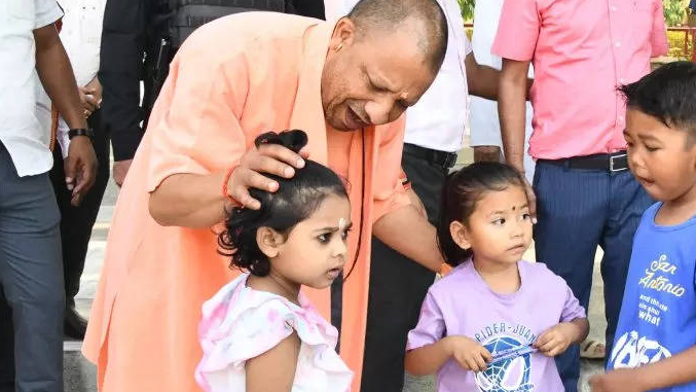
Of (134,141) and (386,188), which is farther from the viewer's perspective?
(134,141)

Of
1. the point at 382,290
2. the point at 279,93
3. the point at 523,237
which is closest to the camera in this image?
the point at 279,93

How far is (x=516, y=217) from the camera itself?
3.26 m

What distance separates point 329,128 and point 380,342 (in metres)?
1.53

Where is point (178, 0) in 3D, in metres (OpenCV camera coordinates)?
(-0.56, -0.65, 4.24)

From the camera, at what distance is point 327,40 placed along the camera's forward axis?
2689 millimetres

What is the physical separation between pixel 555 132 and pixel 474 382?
1451 mm

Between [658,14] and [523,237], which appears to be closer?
[523,237]

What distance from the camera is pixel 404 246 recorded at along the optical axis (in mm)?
3262

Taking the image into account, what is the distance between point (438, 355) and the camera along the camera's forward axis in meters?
3.18

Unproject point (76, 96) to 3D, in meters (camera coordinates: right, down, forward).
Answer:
(-0.99, -0.37, 4.77)

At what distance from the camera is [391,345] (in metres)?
4.25

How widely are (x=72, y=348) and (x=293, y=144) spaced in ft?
12.9

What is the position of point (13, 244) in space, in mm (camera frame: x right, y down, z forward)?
(-1121, 160, 4416)

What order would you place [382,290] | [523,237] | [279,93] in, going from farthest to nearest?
[382,290] > [523,237] > [279,93]

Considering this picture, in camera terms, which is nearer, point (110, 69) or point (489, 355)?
point (489, 355)

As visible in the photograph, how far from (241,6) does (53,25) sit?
2.64 ft

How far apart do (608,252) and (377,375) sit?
965 mm

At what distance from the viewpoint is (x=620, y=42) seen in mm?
4409

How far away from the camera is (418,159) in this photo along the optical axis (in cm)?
431

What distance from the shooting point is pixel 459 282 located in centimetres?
334

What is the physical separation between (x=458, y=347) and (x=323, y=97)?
0.77m

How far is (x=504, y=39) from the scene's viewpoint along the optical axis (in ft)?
14.8
